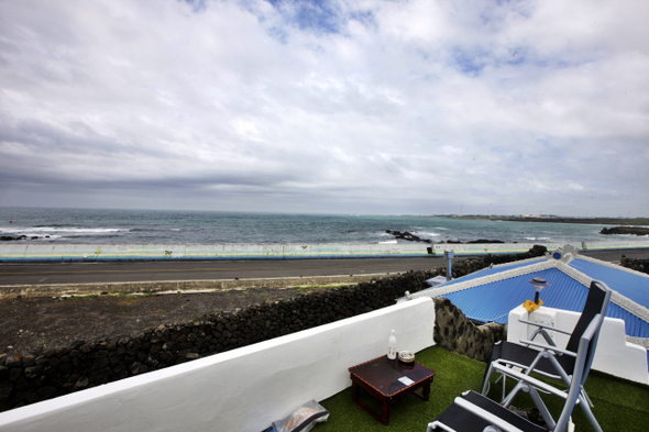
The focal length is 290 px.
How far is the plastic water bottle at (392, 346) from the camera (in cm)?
371.5
